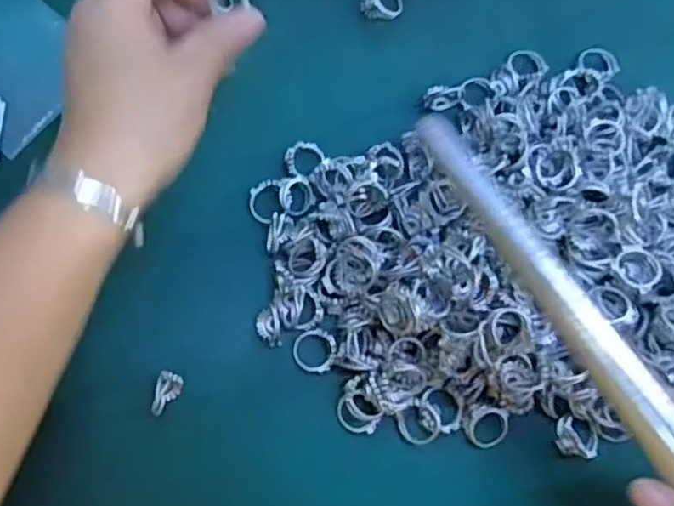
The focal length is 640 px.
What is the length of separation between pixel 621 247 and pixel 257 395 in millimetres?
198

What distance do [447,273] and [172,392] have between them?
150 mm

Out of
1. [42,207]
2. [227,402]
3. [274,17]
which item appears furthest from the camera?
[274,17]

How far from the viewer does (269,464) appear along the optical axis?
32.4 cm

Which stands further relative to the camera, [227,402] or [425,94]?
[425,94]

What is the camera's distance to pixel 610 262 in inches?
13.23

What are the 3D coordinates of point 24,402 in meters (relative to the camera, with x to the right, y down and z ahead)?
(-0.124, 0.059, 0.239)

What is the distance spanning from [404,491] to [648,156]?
22.0 centimetres

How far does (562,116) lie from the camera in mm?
369

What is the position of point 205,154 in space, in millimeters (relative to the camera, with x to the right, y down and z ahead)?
(-73, -54, 341)

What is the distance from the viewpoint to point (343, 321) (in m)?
0.335

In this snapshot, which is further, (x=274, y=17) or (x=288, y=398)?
(x=274, y=17)

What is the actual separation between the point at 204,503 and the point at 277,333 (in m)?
0.091

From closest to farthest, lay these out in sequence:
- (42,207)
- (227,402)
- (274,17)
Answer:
(42,207) < (227,402) < (274,17)

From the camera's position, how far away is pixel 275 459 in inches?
12.78

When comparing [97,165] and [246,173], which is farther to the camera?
[246,173]

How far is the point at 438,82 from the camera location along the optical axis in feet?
1.230

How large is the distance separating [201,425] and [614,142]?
0.869 ft

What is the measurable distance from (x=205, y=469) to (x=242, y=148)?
6.68 inches

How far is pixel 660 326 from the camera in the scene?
339 mm

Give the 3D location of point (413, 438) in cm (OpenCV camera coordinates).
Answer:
(3.6, 9.3, 33.3)

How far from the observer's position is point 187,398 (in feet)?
1.049

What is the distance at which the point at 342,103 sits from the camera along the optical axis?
36.5cm
